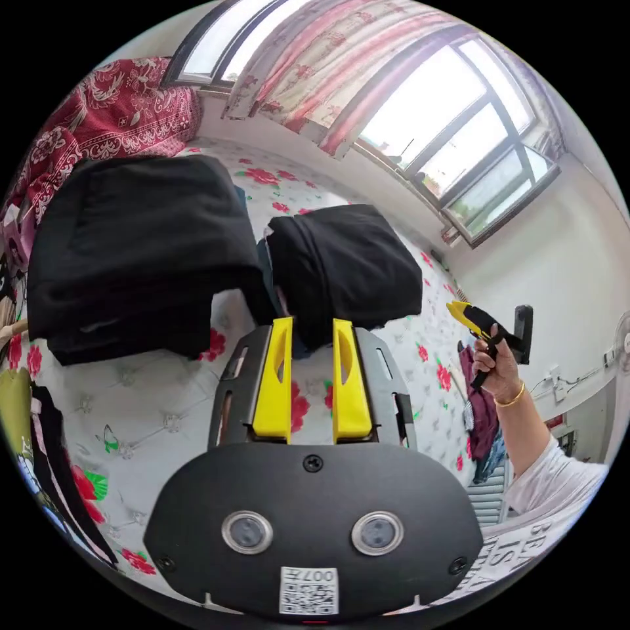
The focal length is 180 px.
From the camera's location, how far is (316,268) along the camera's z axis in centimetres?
25.3

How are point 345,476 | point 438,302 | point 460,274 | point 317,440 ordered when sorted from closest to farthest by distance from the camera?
1. point 345,476
2. point 317,440
3. point 438,302
4. point 460,274

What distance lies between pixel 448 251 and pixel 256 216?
212.1 cm

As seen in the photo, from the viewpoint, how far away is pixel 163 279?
131mm

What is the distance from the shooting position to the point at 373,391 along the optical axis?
0.245 feet

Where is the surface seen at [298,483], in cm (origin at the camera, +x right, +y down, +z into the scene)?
(-0.5, 4.7, 4.0)

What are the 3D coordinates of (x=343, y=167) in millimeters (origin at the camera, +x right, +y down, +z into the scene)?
(184, -1065, 1016)

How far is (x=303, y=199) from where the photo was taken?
2.576ft

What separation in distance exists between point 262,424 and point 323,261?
0.760 feet

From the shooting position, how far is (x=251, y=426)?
0.06m

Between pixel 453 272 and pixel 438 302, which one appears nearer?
pixel 438 302

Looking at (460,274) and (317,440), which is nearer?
(317,440)

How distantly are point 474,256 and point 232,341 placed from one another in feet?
7.46

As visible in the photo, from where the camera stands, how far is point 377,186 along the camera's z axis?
114.3 cm

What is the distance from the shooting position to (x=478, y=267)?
56.41 inches

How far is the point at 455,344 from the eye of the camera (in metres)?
0.87

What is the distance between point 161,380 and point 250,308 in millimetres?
218

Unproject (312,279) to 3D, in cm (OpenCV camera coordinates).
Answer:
(-0.7, -5.7, 25.6)

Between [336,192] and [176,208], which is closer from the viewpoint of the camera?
[176,208]

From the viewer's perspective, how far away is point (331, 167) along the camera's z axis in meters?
1.02

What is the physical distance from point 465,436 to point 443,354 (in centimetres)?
40.0

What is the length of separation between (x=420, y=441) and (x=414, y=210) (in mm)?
1690

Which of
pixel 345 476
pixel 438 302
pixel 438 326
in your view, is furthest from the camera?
pixel 438 302
